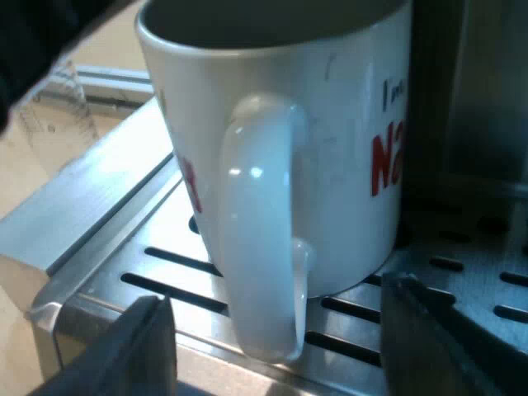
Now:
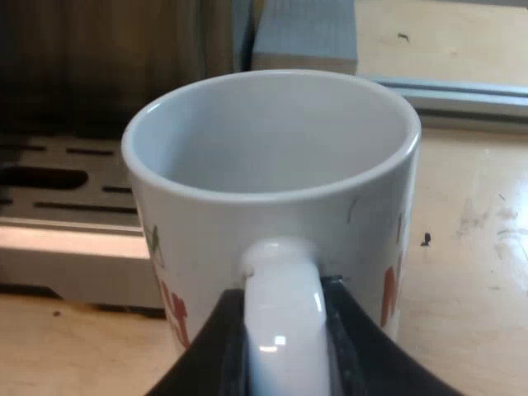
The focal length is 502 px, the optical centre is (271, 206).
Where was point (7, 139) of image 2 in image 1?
out of view
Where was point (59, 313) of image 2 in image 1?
out of view
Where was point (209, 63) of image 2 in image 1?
out of view
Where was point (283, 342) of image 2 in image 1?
moved
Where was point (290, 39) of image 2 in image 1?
out of view
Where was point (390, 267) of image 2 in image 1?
moved
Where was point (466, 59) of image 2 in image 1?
out of view
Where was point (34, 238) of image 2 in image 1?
out of view
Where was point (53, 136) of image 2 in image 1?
out of view
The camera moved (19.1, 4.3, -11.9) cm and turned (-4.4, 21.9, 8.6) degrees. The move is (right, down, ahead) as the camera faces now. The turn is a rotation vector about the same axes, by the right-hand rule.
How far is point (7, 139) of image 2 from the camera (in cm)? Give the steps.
Same point in image 1: out of view, so can't triangulate
Depth ≈ 32.3 cm
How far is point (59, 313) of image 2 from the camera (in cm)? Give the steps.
Same point in image 1: out of view, so can't triangulate
Depth ≈ 29.9 cm
